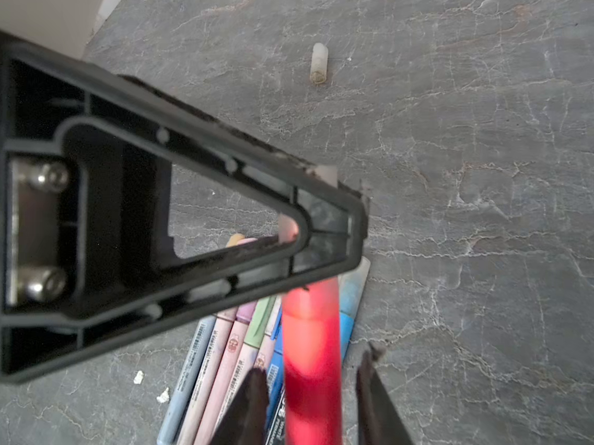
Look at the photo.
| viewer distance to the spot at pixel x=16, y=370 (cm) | 7.8 |
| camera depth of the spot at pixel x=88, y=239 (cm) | 7.9 |
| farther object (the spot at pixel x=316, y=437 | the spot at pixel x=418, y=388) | spot at pixel x=418, y=388 |
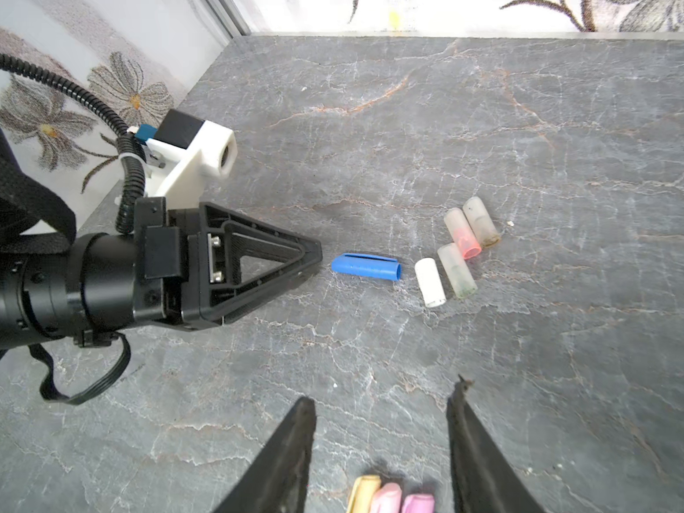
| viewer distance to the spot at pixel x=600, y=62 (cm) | 24.3 |
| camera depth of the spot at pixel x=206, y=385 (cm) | 27.2 |
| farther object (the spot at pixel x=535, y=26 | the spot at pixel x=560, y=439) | spot at pixel x=535, y=26 |
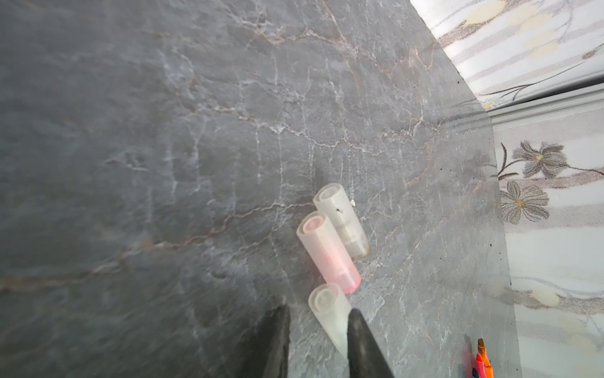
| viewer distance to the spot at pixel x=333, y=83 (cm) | 13.9 |
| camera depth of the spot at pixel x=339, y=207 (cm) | 11.3 |
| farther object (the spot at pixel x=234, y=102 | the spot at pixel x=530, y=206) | spot at pixel x=530, y=206 |
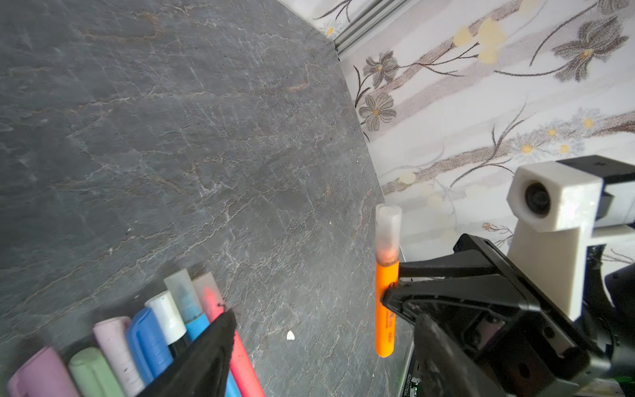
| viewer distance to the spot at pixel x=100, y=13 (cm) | 17.6 |
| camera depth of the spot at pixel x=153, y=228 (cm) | 16.8 |
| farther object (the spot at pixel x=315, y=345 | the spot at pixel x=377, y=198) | spot at pixel x=377, y=198 |
